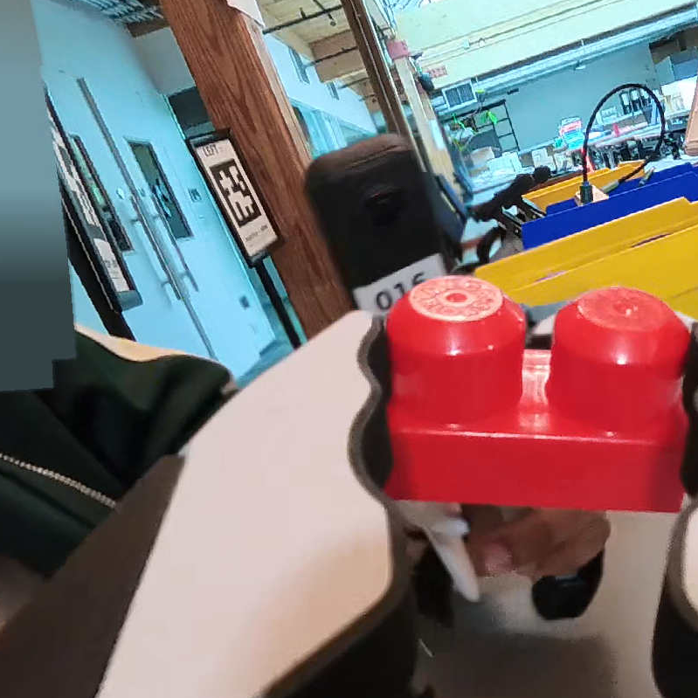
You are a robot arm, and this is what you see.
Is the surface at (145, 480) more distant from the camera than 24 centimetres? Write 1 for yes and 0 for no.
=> 0
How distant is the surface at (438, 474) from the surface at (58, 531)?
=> It comes to 26.6 centimetres.
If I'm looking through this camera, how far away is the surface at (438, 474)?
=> Somewhere near 13.7 centimetres.
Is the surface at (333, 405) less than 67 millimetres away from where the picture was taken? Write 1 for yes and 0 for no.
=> 0
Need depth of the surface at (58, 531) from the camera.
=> I'd estimate 35.6 centimetres.
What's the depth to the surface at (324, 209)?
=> Depth: 28.0 centimetres.
